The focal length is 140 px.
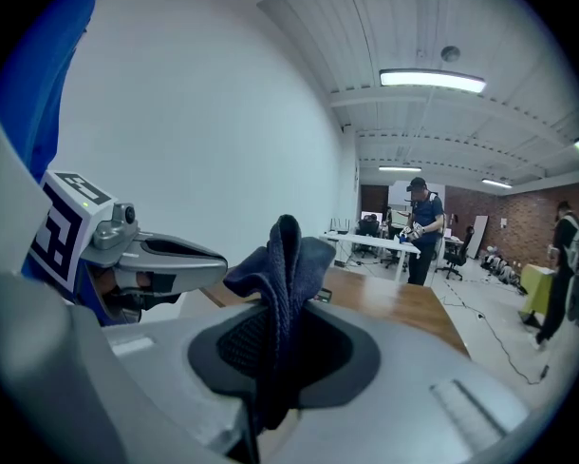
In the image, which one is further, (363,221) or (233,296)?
(363,221)

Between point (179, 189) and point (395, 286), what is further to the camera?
point (395, 286)

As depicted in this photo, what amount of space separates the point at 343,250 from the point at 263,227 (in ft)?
6.929

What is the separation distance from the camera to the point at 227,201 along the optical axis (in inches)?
26.68

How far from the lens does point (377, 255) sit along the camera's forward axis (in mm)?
3409

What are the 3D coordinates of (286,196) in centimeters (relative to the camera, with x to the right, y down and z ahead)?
(-2.6, -28.3, 111.1)

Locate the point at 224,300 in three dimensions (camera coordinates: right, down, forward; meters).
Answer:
(-0.233, 0.250, 0.462)

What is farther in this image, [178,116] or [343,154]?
[343,154]

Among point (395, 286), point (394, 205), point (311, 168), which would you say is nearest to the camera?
point (395, 286)

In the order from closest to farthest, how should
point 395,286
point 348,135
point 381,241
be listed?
1. point 395,286
2. point 381,241
3. point 348,135

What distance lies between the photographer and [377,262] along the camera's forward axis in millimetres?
2910

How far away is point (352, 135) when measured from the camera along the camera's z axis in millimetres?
2288

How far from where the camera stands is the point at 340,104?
155.4 cm

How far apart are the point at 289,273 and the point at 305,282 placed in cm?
1.4

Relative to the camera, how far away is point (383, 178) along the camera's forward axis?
12.980ft

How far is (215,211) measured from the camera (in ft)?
2.083

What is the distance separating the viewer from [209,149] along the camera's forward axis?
537 millimetres

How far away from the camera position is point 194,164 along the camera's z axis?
19.64 inches

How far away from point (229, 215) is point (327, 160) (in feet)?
5.402

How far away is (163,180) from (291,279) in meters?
0.611

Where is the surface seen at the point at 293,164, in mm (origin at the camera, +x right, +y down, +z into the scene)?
(37, -570, 1128)

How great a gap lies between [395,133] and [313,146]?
2.301m

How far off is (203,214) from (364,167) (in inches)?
194.03
